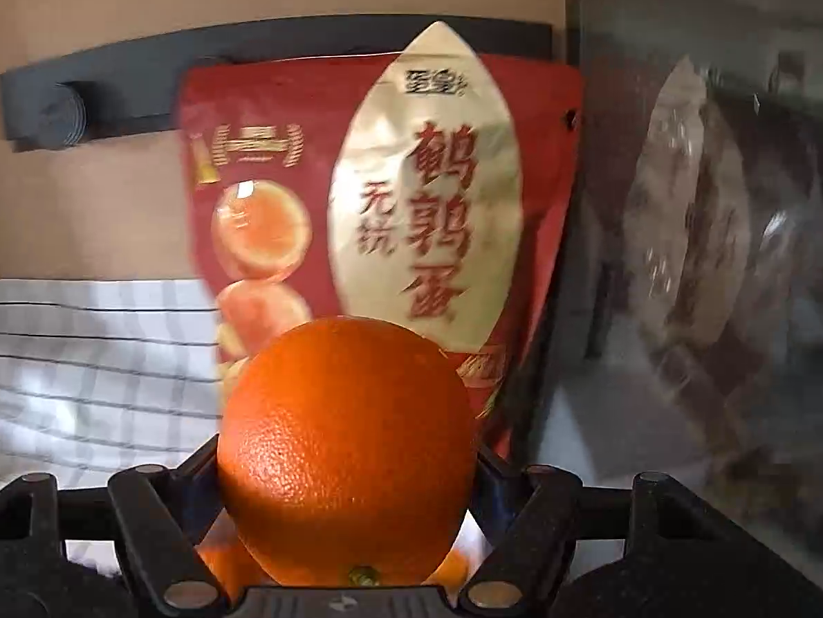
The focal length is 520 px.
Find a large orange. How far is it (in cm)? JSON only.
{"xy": [346, 455], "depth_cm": 9.5}
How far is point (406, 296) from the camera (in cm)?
32.5
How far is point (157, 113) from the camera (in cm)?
38.5
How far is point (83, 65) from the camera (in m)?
0.367
